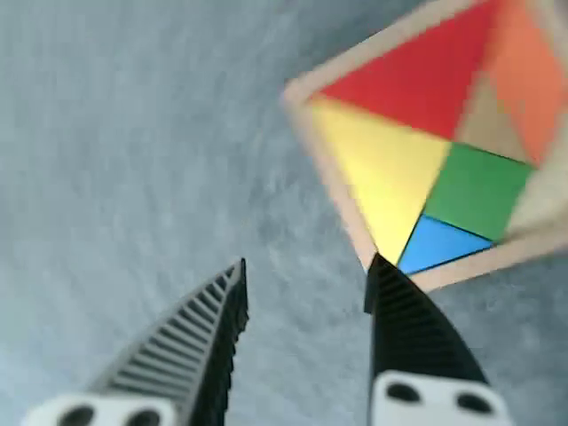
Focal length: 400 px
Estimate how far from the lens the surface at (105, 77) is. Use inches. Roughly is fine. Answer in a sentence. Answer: In camera coordinates, the surface at (105, 77) has a depth of 9 in.
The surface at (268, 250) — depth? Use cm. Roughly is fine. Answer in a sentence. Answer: From where the picture was taken, the surface at (268, 250) is about 22 cm away.
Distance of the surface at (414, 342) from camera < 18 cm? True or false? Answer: true
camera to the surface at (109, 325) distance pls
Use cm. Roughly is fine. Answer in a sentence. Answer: Relative to the camera, the surface at (109, 325) sits at a depth of 25 cm.
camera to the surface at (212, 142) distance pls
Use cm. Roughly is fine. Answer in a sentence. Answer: The surface at (212, 142) lies at roughly 21 cm from the camera.
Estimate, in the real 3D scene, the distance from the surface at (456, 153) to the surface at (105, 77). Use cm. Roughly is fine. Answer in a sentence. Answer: Going straight from the surface at (456, 153) to the surface at (105, 77) covers 19 cm.
